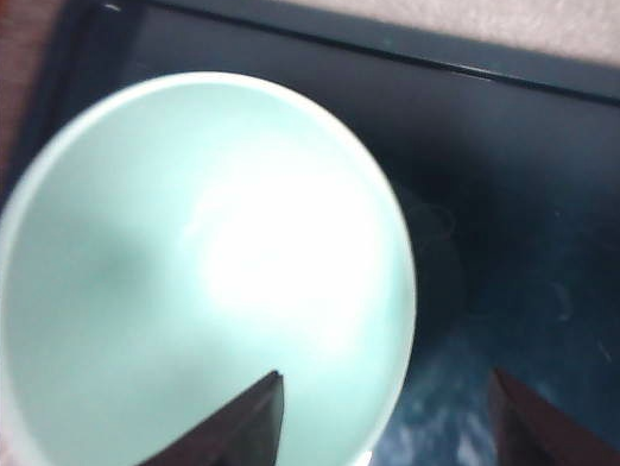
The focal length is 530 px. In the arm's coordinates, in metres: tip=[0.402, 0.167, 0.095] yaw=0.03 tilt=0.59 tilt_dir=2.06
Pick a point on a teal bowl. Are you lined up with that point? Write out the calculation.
Teal bowl: at (203, 237)
Where the gripper would land: (389, 387)
Gap right in the picture ≈ -0.082 m
Gap up in the picture ≈ 0.046 m
Picture right, in the arm's axes = (cos(yaw), sin(yaw)) = (cos(0.03), sin(0.03)) = (1.000, 0.030)
Picture up, in the arm's axes = (-sin(yaw), cos(yaw)) = (-0.030, 1.000)
Move = gap right * picture right + gap up * picture up = -0.082 * (1.000, 0.030) + 0.046 * (-0.030, 1.000) = (-0.083, 0.044) m
New position = tip + move = (0.402, 0.167) + (-0.083, 0.044) = (0.319, 0.211) m
Distance to move = sqrt((-0.083)^2 + 0.044^2) = 0.094 m
Lined up (within 0.02 m)? 0.094 >= 0.02, so no
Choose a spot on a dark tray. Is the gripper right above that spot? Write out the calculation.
Dark tray: at (576, 194)
Where the gripper would land: (389, 387)
Gap right in the picture ≈ 0.047 m
Gap up in the picture ≈ 0.057 m
Picture right, in the arm's axes = (cos(yaw), sin(yaw)) = (cos(0.03), sin(0.03)) = (1.000, 0.030)
Picture up, in the arm's axes = (-sin(yaw), cos(yaw)) = (-0.030, 1.000)
Move = gap right * picture right + gap up * picture up = 0.047 * (1.000, 0.030) + 0.057 * (-0.030, 1.000) = (0.045, 0.058) m
New position = tip + move = (0.402, 0.167) + (0.045, 0.058) = (0.447, 0.225) m
Distance to move = sqrt(0.045^2 + 0.058^2) = 0.073 m
Lined up (within 0.02 m)? 0.073 >= 0.02, so no
